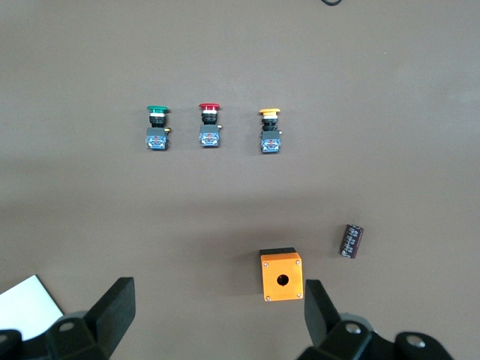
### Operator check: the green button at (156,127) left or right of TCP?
left

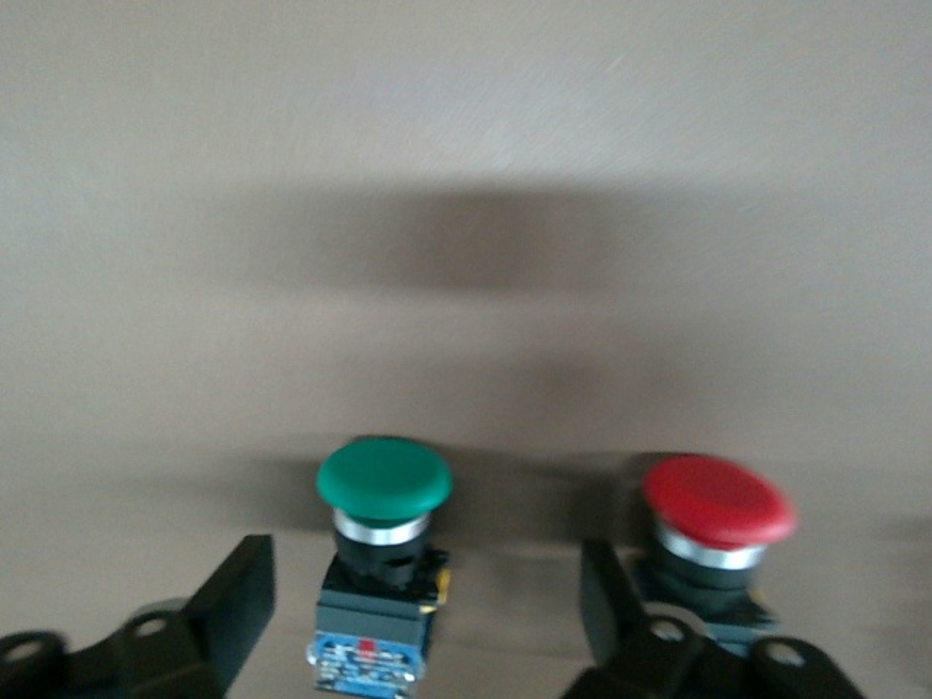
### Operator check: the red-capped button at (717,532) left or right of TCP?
right

